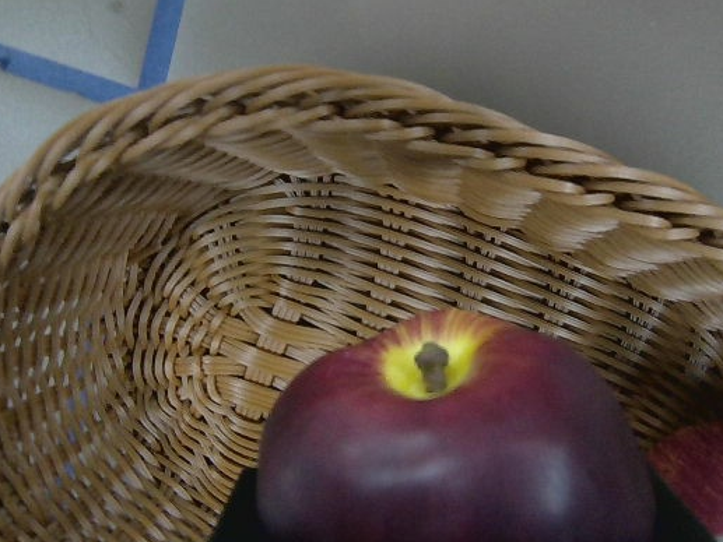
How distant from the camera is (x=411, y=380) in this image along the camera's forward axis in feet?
0.455

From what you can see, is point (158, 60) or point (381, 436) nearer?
point (381, 436)

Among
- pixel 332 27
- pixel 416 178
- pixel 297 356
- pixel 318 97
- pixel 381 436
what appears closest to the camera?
pixel 381 436

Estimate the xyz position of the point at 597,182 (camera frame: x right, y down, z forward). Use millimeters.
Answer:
(65, -24, 175)

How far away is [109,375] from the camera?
0.268 meters

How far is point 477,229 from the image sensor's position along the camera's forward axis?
23.9 centimetres

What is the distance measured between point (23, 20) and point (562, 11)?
201mm

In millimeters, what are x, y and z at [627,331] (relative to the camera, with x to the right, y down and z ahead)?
(101, 23, 244)

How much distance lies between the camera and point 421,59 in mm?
237

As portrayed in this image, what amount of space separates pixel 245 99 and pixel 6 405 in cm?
14.0

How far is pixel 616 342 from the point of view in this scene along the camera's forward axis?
247 millimetres

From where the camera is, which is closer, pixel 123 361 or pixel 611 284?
pixel 611 284

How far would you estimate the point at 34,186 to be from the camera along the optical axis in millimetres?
189

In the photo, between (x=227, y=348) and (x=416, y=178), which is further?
(x=227, y=348)

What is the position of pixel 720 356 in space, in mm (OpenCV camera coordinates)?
(137, 33, 243)

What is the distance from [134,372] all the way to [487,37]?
0.191 m

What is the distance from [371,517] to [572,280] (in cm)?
15.2

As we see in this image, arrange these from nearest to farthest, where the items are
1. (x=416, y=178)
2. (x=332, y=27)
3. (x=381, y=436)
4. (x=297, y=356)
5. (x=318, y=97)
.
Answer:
1. (x=381, y=436)
2. (x=318, y=97)
3. (x=416, y=178)
4. (x=332, y=27)
5. (x=297, y=356)

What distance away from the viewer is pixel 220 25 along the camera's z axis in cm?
24.2

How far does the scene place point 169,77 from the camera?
0.815ft

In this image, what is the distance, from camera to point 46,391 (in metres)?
0.246

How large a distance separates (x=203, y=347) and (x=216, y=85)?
0.395 feet

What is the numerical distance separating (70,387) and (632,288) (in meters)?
0.216
